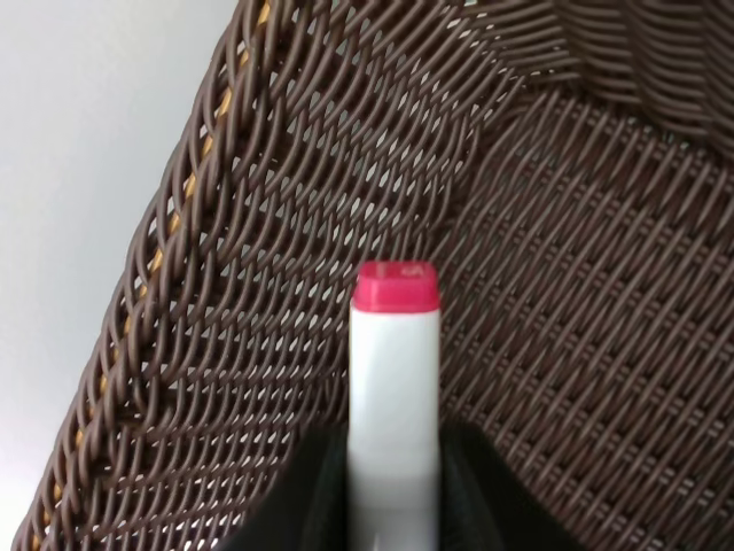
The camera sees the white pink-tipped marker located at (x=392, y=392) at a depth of 106 mm.
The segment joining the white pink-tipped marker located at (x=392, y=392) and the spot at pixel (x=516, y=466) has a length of 145 mm.
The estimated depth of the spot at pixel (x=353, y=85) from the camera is 203 mm.
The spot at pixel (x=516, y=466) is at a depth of 235 mm.
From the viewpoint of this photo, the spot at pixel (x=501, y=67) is 226 mm away.
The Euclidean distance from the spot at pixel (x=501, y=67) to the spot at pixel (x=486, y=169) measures 34 mm.
